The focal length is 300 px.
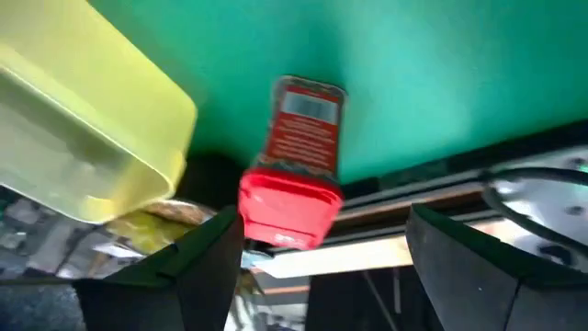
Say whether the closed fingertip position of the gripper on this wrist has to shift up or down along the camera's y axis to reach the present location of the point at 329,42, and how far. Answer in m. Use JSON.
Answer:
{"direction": "up", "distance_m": 0.089}

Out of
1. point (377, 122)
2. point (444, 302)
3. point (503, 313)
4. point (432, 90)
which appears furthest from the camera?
point (377, 122)

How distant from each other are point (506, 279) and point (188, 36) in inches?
7.27

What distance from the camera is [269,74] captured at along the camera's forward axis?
18.6 centimetres

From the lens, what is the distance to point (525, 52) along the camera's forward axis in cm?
15.4

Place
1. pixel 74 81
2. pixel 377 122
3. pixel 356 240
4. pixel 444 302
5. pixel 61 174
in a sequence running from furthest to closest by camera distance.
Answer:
1. pixel 356 240
2. pixel 61 174
3. pixel 377 122
4. pixel 74 81
5. pixel 444 302

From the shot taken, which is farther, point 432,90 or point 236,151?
point 236,151

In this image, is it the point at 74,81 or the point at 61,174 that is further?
the point at 61,174

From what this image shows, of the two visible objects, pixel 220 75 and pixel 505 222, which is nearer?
pixel 220 75

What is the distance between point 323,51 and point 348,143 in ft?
0.249

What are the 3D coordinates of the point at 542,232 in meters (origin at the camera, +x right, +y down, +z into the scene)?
(0.164, 0.043, 0.197)

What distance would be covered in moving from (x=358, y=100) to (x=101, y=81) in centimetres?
14.7

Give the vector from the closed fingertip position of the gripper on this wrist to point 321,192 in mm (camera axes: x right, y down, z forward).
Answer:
(1, -8, 26)

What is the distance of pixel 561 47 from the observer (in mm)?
149

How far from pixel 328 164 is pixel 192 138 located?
0.464ft

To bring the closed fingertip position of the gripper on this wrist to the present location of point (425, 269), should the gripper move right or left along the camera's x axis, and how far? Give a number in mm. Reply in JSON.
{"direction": "right", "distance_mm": 30}

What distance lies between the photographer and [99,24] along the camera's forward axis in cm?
16.6

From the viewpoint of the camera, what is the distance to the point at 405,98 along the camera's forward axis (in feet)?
0.610

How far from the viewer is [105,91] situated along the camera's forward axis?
15.4 cm

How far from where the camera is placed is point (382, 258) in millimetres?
343

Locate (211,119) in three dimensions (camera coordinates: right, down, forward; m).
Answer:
(-0.064, -0.037, 0.223)

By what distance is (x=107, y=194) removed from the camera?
0.252m

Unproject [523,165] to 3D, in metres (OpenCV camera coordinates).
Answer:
(0.144, -0.001, 0.188)

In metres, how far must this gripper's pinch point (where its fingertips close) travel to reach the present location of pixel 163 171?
0.104

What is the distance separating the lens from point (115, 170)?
0.261 meters

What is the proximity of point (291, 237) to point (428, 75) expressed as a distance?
12.2 cm

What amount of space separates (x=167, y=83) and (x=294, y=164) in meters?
0.113
